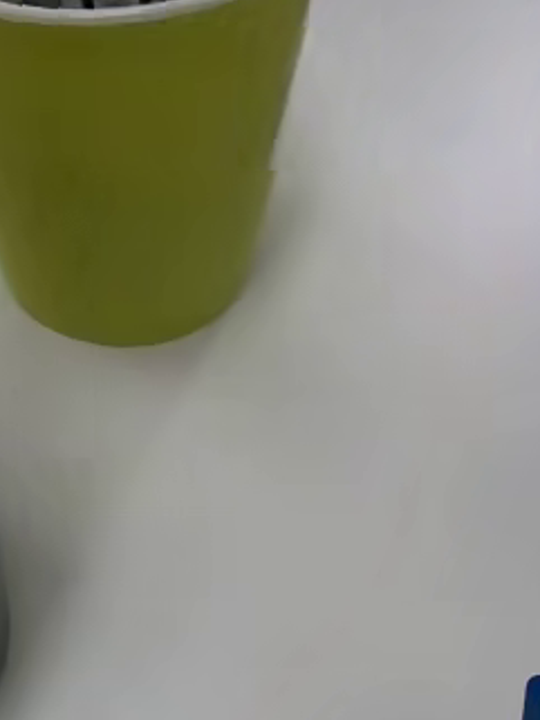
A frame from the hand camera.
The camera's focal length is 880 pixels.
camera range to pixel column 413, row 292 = 22 in.
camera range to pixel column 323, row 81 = 26 in.
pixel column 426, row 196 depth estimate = 24 in.
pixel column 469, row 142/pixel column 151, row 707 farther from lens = Pixel column 469, row 142.
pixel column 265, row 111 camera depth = 16 in.
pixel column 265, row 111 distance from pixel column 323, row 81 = 11 in.
